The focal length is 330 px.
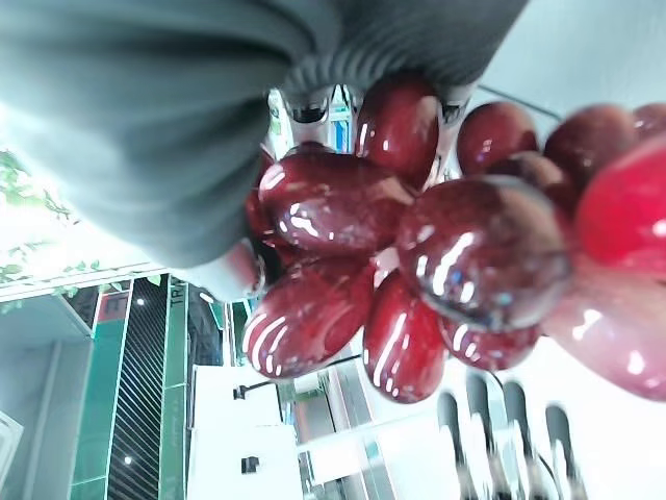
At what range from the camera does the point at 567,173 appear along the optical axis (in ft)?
0.232

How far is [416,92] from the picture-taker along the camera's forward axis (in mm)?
78

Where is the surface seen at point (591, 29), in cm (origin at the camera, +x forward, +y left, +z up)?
(37.2, -31.2, 26.9)

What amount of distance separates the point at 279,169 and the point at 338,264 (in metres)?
0.030

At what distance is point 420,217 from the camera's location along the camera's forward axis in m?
0.070

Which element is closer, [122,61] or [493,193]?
[122,61]

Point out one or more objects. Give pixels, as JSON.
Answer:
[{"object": "red grapes", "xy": [416, 250]}]

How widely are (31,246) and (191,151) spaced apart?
1119 mm

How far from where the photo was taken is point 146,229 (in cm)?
6.2

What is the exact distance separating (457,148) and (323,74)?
0.040 metres

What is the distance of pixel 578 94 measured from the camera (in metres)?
0.404

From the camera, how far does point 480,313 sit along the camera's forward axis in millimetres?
64

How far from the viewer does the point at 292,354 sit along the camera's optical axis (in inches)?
3.41

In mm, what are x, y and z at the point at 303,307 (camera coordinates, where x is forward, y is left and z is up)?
(85, 4, -11)

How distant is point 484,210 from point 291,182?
4.4cm

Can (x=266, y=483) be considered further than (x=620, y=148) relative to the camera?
Yes

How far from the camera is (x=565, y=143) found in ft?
0.238

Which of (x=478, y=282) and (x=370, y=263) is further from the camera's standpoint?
(x=370, y=263)
